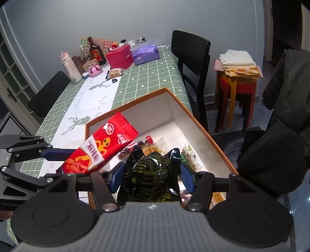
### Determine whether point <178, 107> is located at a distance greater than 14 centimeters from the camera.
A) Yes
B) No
A) Yes

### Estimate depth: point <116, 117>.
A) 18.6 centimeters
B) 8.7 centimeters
A) 18.6 centimeters

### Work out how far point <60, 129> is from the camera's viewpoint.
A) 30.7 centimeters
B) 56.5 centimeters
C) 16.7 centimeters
B) 56.5 centimeters

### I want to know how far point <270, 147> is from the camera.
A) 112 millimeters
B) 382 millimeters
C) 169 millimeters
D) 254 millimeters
B) 382 millimeters

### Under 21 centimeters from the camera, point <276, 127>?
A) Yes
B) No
B) No

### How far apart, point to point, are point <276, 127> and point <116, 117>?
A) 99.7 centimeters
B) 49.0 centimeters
B) 49.0 centimeters

